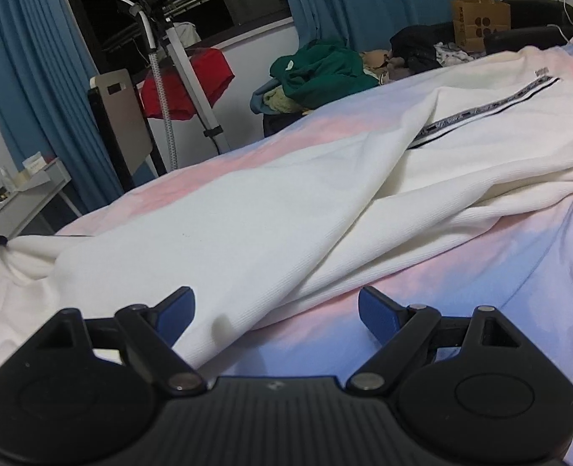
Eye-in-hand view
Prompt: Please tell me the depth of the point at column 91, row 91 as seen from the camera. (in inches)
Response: The depth is 30 in.

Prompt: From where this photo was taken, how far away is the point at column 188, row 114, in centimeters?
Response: I'd say 126 cm.

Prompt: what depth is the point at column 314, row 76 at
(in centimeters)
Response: Looks like 121 cm.

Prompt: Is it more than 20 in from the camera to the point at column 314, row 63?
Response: yes

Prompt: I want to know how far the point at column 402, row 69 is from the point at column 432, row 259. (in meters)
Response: My estimate is 1.31 m.

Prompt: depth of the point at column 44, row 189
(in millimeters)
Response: Depth: 1316 mm.

